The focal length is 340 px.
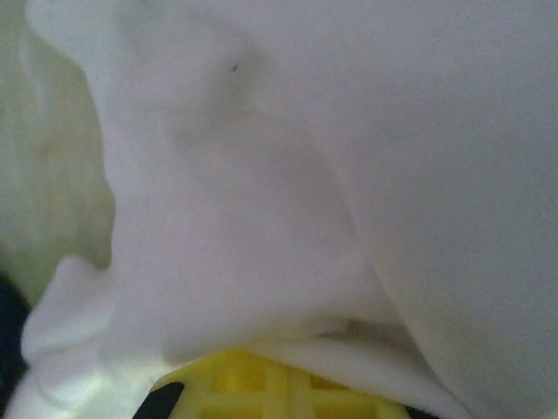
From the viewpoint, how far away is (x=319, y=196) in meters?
0.085

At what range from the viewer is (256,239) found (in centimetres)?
8.7

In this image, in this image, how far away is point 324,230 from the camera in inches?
3.31

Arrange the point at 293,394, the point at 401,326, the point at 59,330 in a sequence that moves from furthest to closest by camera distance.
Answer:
the point at 59,330, the point at 401,326, the point at 293,394

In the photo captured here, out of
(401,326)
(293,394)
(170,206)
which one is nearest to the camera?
(293,394)

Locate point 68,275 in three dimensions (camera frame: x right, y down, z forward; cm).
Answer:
(-8.3, 2.6, 13.2)

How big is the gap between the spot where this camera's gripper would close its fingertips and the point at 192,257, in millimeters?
35

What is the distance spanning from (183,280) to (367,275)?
4.9 centimetres

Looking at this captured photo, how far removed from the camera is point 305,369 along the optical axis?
0.068 meters

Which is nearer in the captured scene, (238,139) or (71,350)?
(238,139)

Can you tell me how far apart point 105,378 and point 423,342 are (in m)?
0.101

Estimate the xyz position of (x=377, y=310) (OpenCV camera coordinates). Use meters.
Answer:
(0.023, 0.024, 0.081)

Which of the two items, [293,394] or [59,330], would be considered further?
[59,330]

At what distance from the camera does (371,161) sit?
0.076 metres

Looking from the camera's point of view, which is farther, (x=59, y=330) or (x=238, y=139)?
(x=59, y=330)

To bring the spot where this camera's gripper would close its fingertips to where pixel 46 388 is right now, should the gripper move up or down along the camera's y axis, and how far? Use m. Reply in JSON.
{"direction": "down", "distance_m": 0.029}

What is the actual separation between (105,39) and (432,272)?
0.114m

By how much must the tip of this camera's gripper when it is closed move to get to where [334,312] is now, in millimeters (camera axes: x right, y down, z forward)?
(11, -12, -12)

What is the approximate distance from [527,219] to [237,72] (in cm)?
7.2

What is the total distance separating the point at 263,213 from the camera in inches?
3.46

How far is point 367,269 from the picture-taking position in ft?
0.264

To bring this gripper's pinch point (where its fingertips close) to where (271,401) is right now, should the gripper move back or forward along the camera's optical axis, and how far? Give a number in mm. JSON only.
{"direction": "back", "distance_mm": 35}

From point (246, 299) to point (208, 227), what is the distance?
23 mm

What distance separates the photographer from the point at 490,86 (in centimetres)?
6.1

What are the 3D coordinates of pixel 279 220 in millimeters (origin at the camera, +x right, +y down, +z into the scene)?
(-1, 3, 86)

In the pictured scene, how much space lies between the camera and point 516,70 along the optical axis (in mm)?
59
